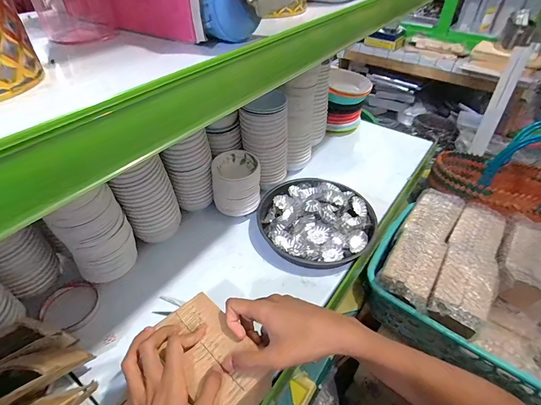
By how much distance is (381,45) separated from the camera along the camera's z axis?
2.039 m

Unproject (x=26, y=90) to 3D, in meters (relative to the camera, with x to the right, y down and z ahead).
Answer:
(-0.159, -0.073, 0.204)

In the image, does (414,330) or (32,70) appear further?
(414,330)

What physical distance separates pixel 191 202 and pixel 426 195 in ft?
1.704

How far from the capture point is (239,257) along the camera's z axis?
0.556m

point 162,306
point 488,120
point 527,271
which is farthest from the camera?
point 488,120

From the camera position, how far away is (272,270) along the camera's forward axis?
53.0 centimetres

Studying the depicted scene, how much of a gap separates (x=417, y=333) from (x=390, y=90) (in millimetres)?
2039

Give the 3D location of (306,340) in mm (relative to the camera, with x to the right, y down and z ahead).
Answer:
(37, 142, 323)

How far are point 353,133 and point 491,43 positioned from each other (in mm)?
1486

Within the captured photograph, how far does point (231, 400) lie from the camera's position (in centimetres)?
31.4

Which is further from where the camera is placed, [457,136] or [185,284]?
[457,136]

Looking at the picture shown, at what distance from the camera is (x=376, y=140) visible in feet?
2.828

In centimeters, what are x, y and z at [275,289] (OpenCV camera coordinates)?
(0.8, 14.1, 50.8)

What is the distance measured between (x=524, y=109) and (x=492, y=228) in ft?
5.572

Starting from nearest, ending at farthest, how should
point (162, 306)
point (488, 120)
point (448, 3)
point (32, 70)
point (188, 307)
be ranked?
point (32, 70)
point (188, 307)
point (162, 306)
point (488, 120)
point (448, 3)

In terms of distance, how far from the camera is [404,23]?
206.1 cm

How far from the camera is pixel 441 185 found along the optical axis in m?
0.748

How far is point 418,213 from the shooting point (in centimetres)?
68.1

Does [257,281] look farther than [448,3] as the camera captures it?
No

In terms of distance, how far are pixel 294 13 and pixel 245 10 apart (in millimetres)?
129

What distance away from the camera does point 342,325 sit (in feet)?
1.090

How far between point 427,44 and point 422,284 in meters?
1.867
